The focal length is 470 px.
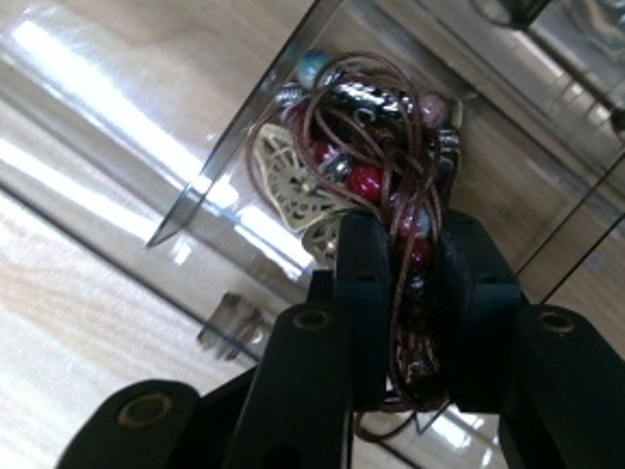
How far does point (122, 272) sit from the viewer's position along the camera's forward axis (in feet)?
0.405

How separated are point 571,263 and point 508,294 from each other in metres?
0.054

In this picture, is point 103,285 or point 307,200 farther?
point 103,285

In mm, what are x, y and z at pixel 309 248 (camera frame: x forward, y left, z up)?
(107, 0, -3)

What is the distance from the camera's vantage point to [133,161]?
117mm

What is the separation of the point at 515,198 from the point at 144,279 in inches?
3.69

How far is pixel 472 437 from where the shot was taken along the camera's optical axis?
12.5 centimetres

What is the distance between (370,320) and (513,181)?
58 millimetres

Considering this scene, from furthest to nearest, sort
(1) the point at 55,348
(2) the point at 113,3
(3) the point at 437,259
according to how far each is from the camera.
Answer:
1. (1) the point at 55,348
2. (2) the point at 113,3
3. (3) the point at 437,259

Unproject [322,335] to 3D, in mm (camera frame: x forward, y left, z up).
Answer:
(68, -2, -15)

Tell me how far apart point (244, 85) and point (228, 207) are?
2.9 centimetres

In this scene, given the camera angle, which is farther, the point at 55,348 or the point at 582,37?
the point at 55,348

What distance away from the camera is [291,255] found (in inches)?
4.66

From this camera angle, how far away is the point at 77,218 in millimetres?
121

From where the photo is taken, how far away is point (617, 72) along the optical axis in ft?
0.329

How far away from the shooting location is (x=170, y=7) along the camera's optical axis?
0.355 ft

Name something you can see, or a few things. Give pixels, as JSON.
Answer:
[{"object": "beaded necklace", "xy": [365, 166]}]

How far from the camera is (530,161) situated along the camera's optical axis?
0.107 metres
